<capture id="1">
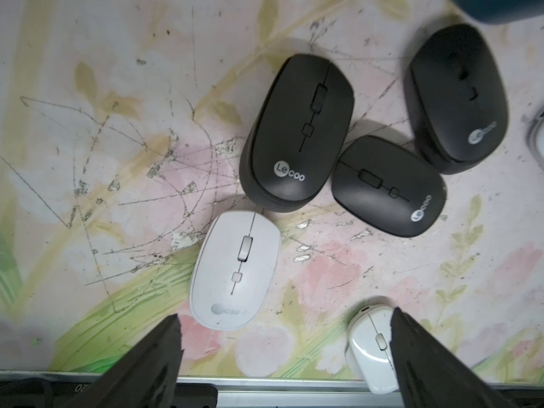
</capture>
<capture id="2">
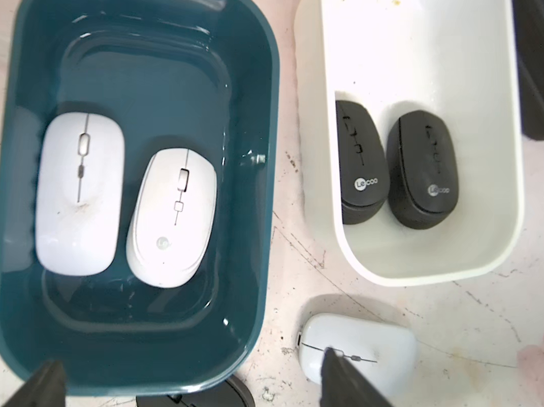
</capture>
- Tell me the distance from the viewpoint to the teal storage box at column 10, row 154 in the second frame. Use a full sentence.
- The photo places the teal storage box at column 10, row 154 in the second frame at a depth of 0.17 meters.
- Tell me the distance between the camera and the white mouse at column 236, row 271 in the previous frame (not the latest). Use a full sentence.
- Measured from the camera, the white mouse at column 236, row 271 in the previous frame (not the latest) is 0.17 meters away.
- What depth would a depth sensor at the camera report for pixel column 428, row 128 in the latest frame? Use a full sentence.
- Pixel column 428, row 128 in the latest frame sits 0.34 meters from the camera.
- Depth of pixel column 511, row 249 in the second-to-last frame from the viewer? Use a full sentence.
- Pixel column 511, row 249 in the second-to-last frame has a depth from the camera of 0.23 meters.
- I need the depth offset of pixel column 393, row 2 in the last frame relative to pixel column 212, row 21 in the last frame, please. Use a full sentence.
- From the viewpoint, pixel column 393, row 2 in the last frame is farther than pixel column 212, row 21 in the last frame by approximately 0.11 meters.
